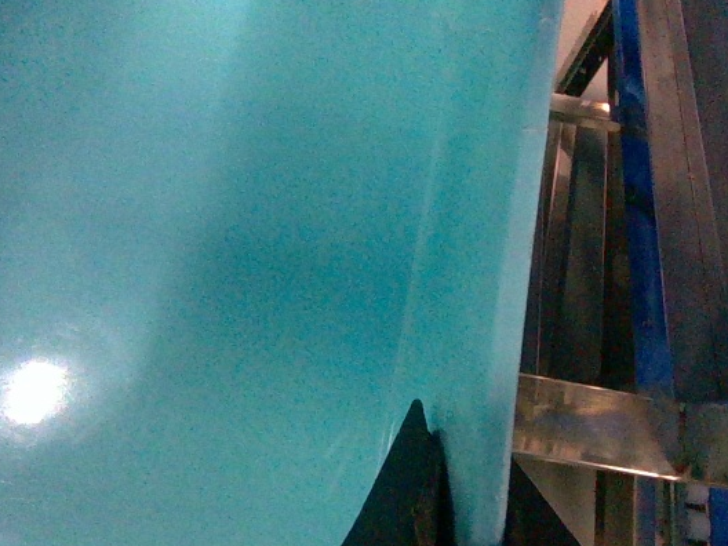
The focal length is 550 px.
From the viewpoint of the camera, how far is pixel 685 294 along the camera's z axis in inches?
10.37

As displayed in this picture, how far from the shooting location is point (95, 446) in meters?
0.16

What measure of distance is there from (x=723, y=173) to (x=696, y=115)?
0.168 ft

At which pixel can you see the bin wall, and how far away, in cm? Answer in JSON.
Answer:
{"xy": [217, 221], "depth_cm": 17.8}

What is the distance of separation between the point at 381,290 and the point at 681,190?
219 mm

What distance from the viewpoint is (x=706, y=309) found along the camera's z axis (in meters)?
0.25

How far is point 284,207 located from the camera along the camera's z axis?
180mm

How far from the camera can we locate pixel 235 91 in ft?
0.63

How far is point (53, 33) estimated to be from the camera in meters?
0.20

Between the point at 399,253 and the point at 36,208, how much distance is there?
4.53 inches

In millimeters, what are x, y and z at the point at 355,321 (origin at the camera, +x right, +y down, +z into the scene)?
(-3, 15, 172)

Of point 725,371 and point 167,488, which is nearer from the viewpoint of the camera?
point 167,488

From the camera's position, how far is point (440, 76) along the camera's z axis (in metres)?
0.19

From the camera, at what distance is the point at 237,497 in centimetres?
15.5

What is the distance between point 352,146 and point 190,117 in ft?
0.18

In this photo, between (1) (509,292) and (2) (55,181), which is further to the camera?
(2) (55,181)

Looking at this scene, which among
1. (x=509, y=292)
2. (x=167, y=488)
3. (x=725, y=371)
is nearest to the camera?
(x=509, y=292)

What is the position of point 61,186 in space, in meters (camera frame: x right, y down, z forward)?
(-0.096, -0.028, 0.183)
